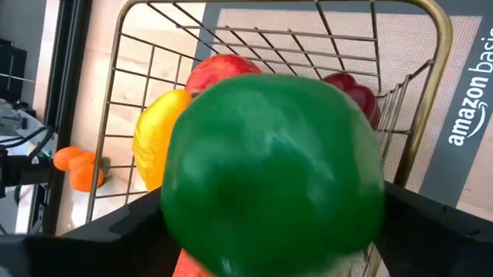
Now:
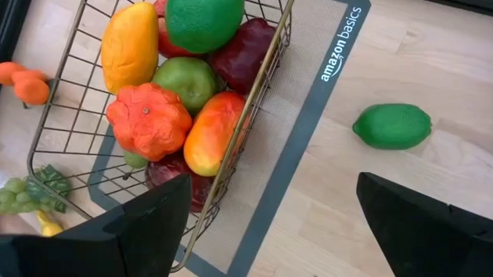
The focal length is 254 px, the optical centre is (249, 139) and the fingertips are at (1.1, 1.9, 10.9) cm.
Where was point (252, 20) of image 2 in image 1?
[329, 79]
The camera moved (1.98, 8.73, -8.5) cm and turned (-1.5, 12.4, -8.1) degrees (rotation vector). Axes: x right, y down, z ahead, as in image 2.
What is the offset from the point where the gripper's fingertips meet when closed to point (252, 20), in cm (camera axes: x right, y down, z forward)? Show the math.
Same point in image 1: (329, 79)
Lens distortion: small
Corrected for the turn = (329, 79) rotated by (1.5, -12.4, 8.1) degrees = (280, 82)
Parallax in y = 82 − 20 = 62 px
Pixels from centre = 82 − 139 = -57 px
Depth = (focal length × move down − pixels from centre × move ahead) ÷ parallax = (254 × 8.73 − (-57) × (-8.5)) ÷ 62 = (2217.42 − 484.5) ÷ 62 = 1732.92 ÷ 62 = 28.0 cm
Right of the camera = (x − centre x) × depth ÷ focal length = (252 − 249) × 28.0 ÷ 254 = 0.3 cm
Down from the camera = (y − centre y) × depth ÷ focal length = (20 − 139) × 28.0 ÷ 254 = -13.1 cm
Offset = (right, down, depth) − fingertips = (0.3, -13.1, 28.0) − (1.1, 1.9, 10.9) = (-0.8, -15.0, 17.1) cm
Is that point where the fingertips would close? no
